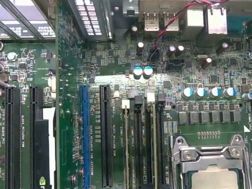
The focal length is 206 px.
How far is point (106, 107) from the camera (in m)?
0.186
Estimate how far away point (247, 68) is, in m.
0.201
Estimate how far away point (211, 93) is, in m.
0.190
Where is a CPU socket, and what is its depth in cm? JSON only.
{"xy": [213, 184], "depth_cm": 18.4}
